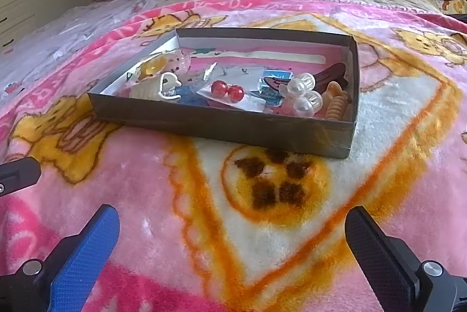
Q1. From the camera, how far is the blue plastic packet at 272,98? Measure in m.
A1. 0.320 metres

